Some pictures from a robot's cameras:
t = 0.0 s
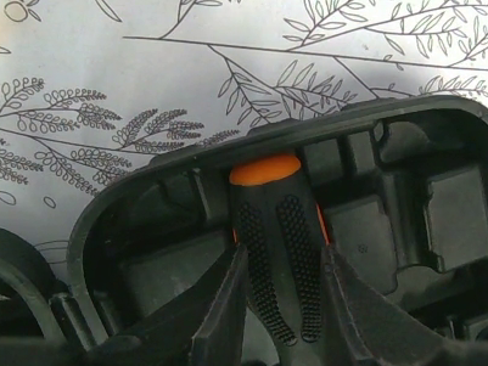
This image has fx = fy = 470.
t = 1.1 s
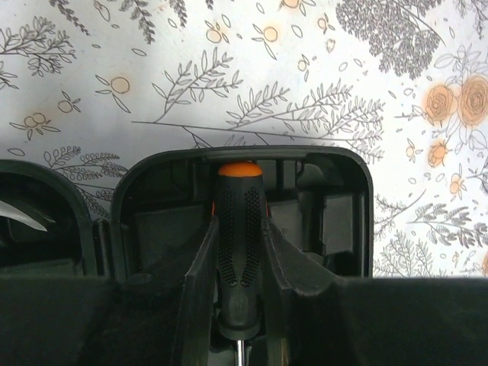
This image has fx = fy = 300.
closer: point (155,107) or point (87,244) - point (87,244)
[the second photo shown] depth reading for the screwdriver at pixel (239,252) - 6 inches
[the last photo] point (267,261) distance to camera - 4 inches
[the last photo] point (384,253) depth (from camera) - 9 inches
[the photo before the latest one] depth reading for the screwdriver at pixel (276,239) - 6 inches
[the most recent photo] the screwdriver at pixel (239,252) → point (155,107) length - 3 inches
